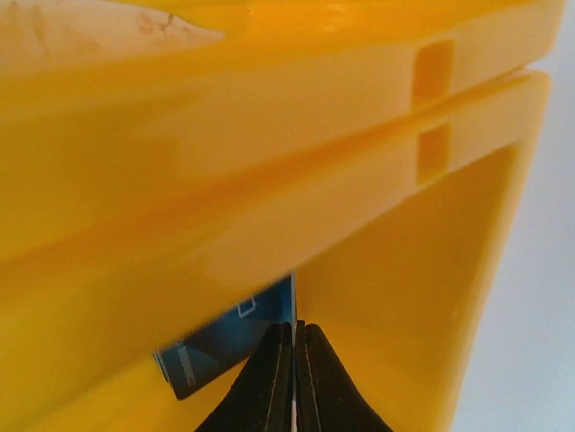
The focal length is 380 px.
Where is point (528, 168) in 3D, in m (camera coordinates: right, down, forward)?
(0.134, -0.026, 0.209)

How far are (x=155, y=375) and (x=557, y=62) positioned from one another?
0.23 m

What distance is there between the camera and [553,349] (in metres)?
0.23

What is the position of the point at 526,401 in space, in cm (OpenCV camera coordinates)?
(15.9, 12.3, 25.2)

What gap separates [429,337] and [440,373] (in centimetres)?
1.1

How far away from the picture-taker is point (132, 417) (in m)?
0.12

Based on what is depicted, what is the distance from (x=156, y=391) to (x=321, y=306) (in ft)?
0.20

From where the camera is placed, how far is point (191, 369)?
12.2cm

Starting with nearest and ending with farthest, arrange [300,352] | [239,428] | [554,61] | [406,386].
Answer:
[239,428], [300,352], [406,386], [554,61]

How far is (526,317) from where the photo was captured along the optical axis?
0.771ft

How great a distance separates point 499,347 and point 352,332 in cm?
19.2

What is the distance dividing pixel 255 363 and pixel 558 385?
248 mm

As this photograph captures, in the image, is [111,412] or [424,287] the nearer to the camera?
[424,287]

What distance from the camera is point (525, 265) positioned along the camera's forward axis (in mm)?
226

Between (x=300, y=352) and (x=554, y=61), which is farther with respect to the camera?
(x=554, y=61)

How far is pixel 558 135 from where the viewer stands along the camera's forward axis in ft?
0.63

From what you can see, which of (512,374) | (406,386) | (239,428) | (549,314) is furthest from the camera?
(512,374)

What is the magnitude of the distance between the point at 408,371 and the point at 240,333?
53mm

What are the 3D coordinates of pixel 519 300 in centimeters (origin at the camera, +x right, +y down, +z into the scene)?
(14.4, 5.2, 23.6)

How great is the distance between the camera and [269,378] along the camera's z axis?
0.07 metres

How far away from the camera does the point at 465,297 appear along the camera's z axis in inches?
3.28

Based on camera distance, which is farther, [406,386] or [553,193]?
[553,193]

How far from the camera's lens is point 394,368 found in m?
0.11
